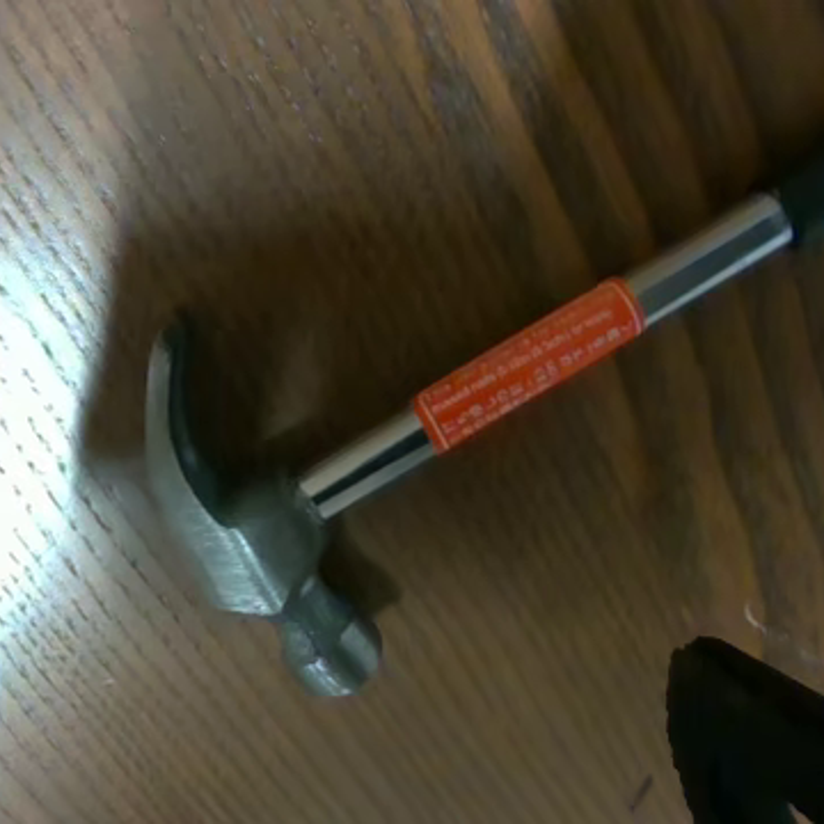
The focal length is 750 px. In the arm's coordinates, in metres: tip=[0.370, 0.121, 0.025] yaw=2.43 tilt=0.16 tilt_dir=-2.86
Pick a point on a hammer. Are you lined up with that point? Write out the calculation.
Hammer: pixel (246, 523)
Where the gripper would land: (291, 586)
Error right in the image ~ -0.007 m
Error up in the image ~ 0.011 m
Image right, in the arm's axes = (cos(yaw), sin(yaw)) = (cos(2.43), sin(2.43)) = (-0.757, 0.653)
Image up, in the arm's axes = (-sin(yaw), cos(yaw)) = (-0.653, -0.757)
Move = error right * image right + error up * image up = -0.007 * (-0.757, 0.653) + 0.011 * (-0.653, -0.757) = (-0.002, -0.013) m
Goal = tip + move = (0.370, 0.121) + (-0.002, -0.013) = (0.368, 0.108) m
Distance to move = sqrt((-0.002)**2 + (-0.013)**2) = 0.013 m
Lined up (within 0.02 m)? 0.013 < 0.02, so yes
